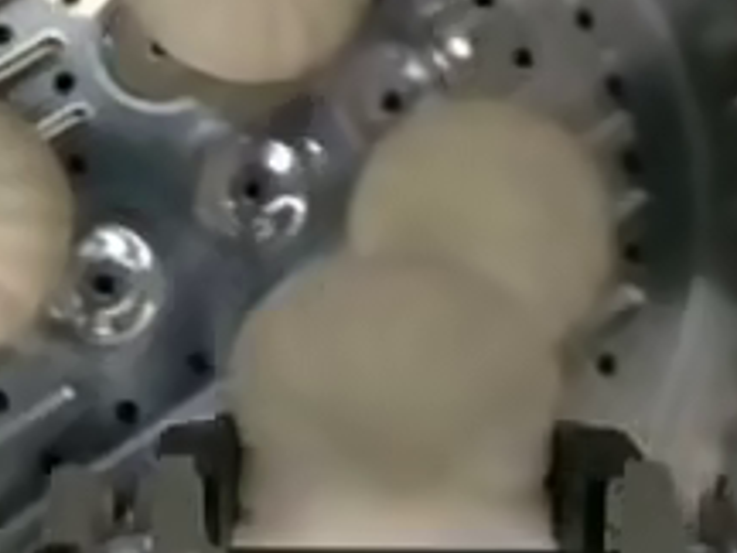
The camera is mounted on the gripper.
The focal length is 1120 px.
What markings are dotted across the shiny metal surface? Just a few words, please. Small dark round spots
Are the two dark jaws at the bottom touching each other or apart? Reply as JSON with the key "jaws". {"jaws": "apart"}
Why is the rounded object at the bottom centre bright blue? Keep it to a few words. It isn't blue; it's pale beige.
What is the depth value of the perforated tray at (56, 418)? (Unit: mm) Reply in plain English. Roughly 324 mm.
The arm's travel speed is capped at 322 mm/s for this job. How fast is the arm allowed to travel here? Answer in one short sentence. The arm may travel at up to 322 mm/s.
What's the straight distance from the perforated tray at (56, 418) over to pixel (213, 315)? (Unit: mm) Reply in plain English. Somewhere around 53 mm.
